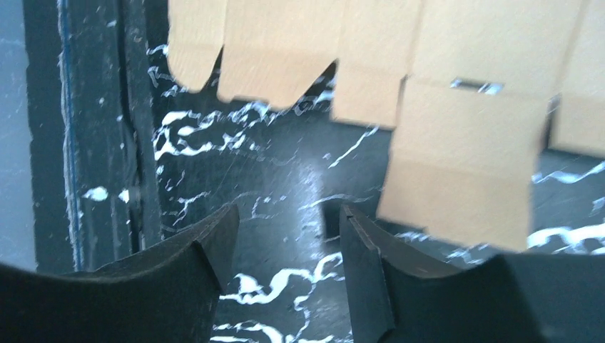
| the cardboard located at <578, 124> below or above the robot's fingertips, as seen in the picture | Above. |
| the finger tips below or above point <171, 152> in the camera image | Below. |
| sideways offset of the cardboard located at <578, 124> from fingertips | 18 centimetres to the right. |
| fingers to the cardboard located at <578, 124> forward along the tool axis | 6 centimetres. |
